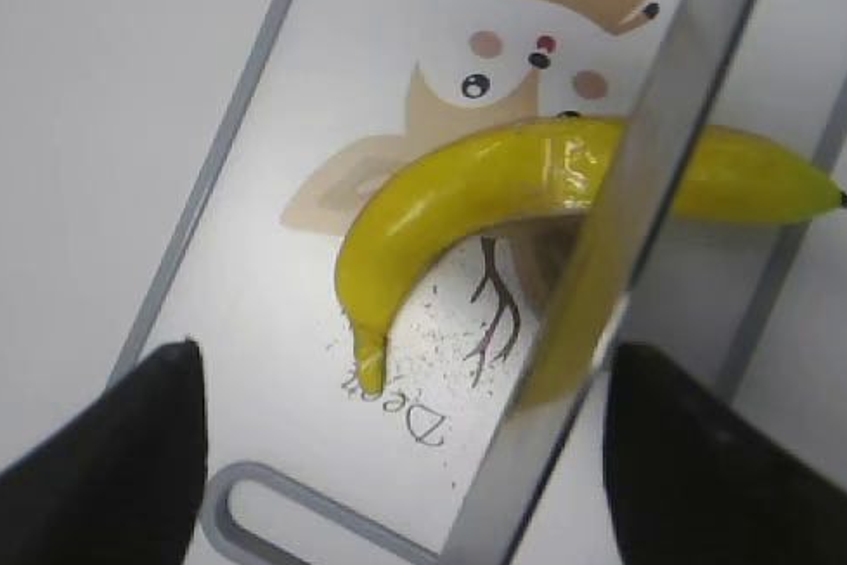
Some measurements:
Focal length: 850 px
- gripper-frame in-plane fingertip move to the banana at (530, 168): 2 inches right and 1 inch down
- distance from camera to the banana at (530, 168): 12 inches
